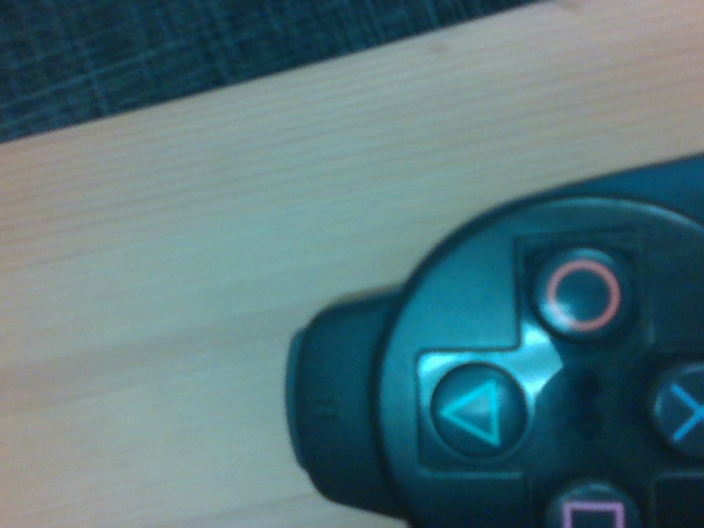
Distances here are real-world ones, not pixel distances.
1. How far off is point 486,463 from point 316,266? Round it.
17 cm
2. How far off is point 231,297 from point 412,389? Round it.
17 cm
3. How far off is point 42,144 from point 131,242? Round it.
4 cm
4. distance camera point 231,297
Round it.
29 cm
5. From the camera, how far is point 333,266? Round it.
28 cm
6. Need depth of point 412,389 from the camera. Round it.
13 cm
